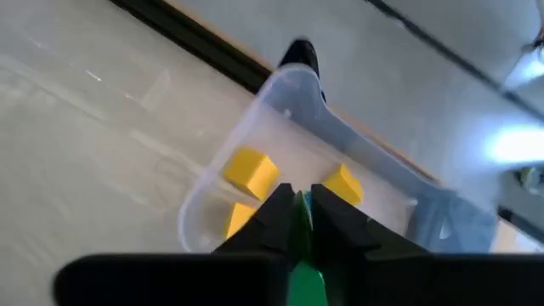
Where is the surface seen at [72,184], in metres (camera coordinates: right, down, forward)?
(-0.154, 0.025, 0.212)

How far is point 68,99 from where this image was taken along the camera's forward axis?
0.737 feet

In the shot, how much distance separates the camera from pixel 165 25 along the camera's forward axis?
25.4 cm

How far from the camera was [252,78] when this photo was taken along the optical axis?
0.264 meters

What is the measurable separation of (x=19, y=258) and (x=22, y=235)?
0.051ft

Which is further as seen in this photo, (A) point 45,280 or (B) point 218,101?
(B) point 218,101

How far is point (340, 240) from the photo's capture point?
7.0cm

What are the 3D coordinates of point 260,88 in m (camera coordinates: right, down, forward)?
(-0.010, -0.061, 0.266)

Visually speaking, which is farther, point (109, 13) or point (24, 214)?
point (109, 13)

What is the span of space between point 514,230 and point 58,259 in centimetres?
45.1

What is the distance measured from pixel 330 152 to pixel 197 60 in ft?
0.517

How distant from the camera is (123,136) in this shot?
230mm

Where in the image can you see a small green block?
[299,235]

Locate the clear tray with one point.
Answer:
[289, 93]

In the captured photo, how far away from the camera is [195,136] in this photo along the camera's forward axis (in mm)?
246

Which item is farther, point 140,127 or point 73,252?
point 140,127

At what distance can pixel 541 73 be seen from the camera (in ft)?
2.954

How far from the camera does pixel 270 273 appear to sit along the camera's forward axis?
3.5 centimetres

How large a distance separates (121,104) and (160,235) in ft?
0.381
